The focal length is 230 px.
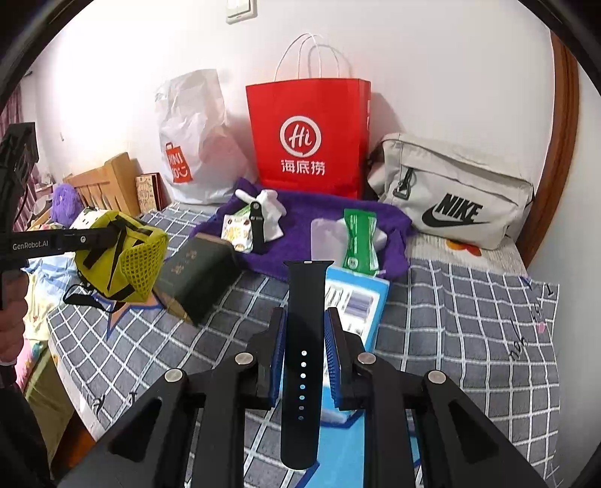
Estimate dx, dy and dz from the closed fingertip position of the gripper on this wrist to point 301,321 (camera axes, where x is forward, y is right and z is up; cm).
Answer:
(-0.9, -0.3, 0.2)

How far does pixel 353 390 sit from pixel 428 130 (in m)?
0.532

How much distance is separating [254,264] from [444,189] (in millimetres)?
349

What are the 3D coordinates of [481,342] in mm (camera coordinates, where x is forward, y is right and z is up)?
(228, 235, -117)

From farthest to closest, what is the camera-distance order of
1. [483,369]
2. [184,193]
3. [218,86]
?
[184,193] → [218,86] → [483,369]

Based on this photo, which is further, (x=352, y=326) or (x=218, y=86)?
(x=218, y=86)

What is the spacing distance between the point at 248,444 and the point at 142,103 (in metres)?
1.012

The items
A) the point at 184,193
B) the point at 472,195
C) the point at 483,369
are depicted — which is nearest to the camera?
the point at 483,369

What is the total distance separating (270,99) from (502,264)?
566mm

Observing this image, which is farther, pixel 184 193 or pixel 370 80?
pixel 184 193

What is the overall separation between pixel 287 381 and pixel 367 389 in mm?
51

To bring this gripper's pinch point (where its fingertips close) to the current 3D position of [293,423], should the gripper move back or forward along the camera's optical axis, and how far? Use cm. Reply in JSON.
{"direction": "back", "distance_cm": 3.8}

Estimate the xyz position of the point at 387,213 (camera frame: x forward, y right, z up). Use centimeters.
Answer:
(40.8, 15.3, 7.8)

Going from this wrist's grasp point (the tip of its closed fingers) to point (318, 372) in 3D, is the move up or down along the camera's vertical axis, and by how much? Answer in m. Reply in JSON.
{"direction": "down", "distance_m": 0.022}

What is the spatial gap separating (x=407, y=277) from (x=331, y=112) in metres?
0.311

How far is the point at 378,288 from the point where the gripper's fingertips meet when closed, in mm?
142

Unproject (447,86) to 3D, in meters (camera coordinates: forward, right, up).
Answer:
(0.322, 0.301, 0.358)

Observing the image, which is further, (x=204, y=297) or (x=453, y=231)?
(x=453, y=231)

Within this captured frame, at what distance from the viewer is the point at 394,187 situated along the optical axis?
0.410 metres

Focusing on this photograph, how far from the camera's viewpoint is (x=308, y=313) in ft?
0.403

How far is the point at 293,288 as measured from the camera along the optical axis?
13.2cm

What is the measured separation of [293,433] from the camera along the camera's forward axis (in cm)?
8.9

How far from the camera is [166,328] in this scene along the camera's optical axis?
276 mm

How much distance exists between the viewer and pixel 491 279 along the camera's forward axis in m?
0.311

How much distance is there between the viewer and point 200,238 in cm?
32.9

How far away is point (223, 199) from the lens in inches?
19.88

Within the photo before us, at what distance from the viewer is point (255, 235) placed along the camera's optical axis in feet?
1.248
